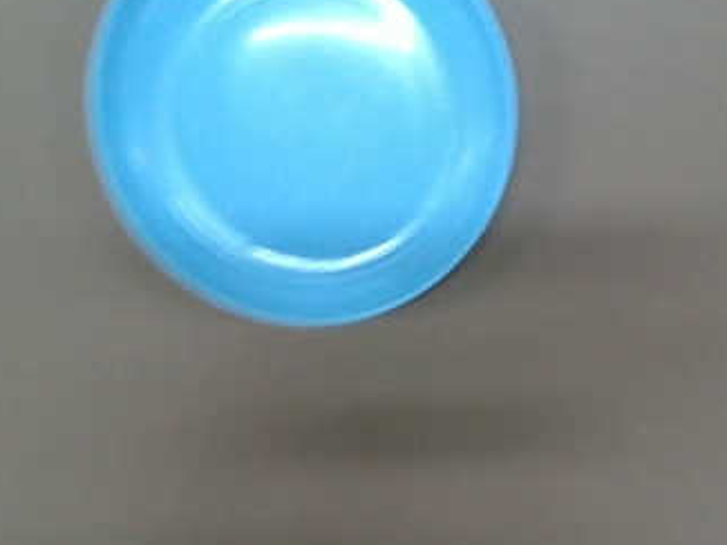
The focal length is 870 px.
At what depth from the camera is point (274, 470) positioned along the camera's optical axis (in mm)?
478

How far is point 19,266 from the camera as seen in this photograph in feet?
1.519

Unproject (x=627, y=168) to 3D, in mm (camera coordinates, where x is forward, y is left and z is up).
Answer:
(431, -132, 52)

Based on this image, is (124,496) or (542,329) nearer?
(542,329)

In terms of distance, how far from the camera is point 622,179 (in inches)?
17.00

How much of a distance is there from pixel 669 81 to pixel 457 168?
0.112m

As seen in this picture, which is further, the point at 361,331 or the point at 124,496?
the point at 124,496

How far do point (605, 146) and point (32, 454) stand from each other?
348mm

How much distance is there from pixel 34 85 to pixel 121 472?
20.6cm

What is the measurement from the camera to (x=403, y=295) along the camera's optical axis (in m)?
0.430

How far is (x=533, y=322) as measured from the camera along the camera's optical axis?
45.1 cm

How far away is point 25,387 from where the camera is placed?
0.477 m

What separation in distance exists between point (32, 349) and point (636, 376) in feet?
1.056

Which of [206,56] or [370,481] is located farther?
[370,481]

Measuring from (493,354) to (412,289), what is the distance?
0.063 metres

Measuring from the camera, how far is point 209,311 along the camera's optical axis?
461 millimetres

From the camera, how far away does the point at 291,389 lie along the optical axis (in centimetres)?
46.7

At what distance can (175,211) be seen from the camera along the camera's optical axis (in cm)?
43.8

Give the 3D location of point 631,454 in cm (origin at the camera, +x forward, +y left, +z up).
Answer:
(46.2, -14.8, -10.1)

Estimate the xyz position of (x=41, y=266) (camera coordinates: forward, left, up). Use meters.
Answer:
(0.462, 0.164, 0.002)

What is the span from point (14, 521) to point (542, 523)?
0.980ft
